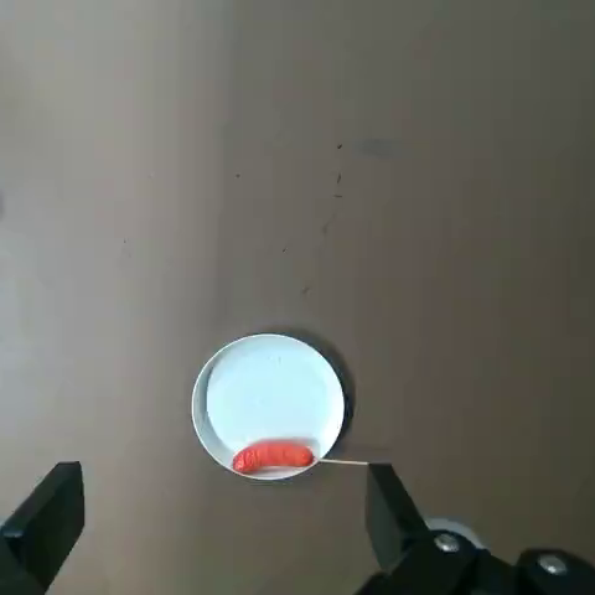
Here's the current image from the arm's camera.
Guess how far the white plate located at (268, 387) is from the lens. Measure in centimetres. around 58.9 cm
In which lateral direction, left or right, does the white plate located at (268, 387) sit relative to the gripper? right
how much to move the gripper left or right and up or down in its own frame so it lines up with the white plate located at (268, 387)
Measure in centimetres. 2.4 cm to the right; 10.3 cm down
